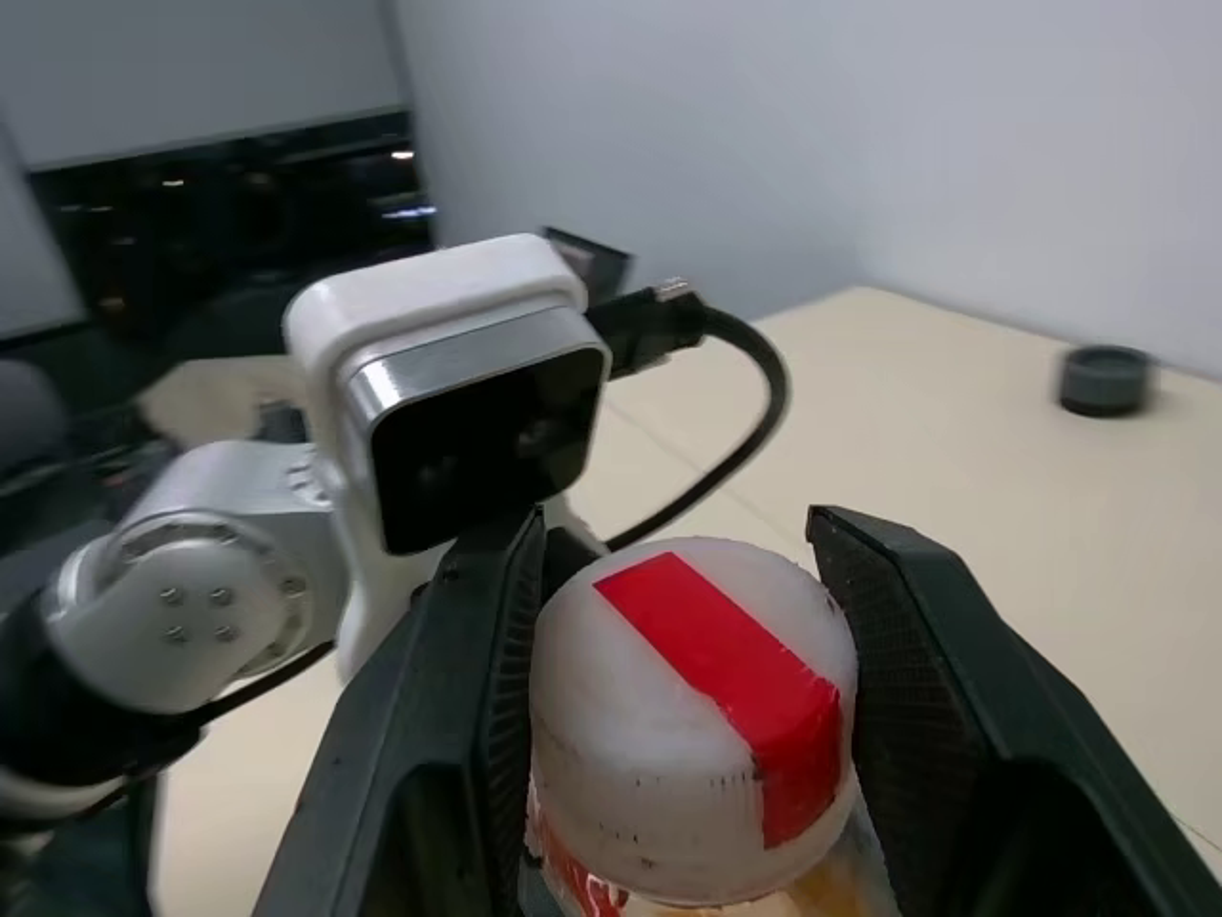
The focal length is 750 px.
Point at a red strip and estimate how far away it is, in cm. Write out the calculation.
Location: (778, 705)
Opposite edges: (660, 554), (825, 804)
Apparent size = √((825 − 660)² + (804 − 554)²) = 300 px
Actual size ≈ 3.3 cm
Distance from the camera = focal length × actual size / apparent size = 750 × 3.3 / 300 = 8.2 cm
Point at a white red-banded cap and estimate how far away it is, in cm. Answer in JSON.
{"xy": [694, 673], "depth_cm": 8.0}
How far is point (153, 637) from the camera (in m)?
0.20
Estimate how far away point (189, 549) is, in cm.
19.1
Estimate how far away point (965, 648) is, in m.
0.07
